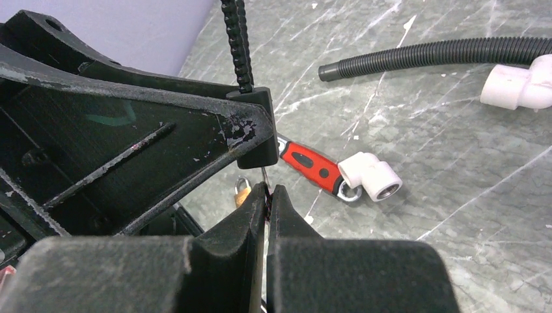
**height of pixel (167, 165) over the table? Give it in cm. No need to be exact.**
28 cm

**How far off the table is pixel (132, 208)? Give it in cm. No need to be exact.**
28 cm

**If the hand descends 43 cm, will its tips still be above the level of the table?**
no

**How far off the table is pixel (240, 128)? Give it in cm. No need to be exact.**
27 cm

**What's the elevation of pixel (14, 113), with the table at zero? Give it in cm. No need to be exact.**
32 cm

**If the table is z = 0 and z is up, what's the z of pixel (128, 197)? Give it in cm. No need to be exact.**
28 cm

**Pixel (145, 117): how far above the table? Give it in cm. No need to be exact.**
29 cm

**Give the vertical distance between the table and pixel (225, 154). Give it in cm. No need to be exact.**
27 cm

